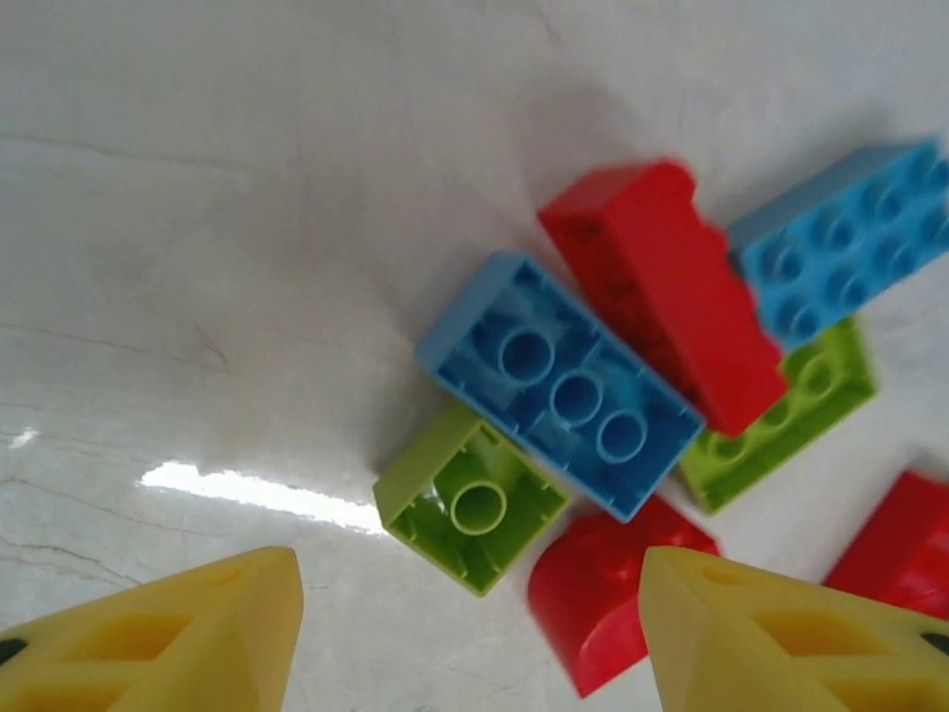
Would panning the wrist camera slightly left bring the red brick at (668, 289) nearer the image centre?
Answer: no
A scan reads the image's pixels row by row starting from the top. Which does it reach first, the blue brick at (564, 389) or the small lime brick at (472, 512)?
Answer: the blue brick
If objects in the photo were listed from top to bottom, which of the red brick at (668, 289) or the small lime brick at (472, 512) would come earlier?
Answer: the red brick
